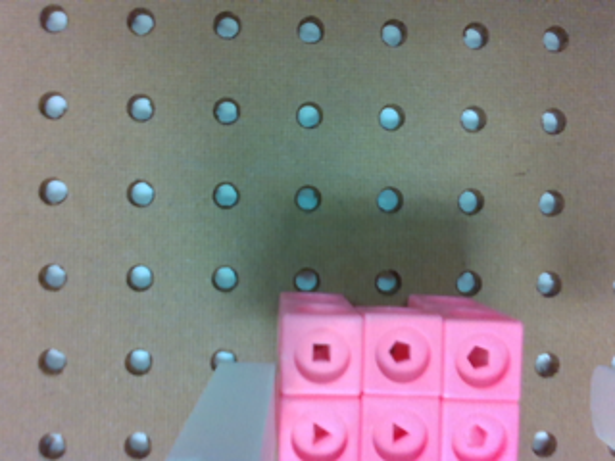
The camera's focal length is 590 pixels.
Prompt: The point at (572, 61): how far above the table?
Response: It's 0 millimeters up.

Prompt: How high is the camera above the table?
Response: It's 182 millimeters up.

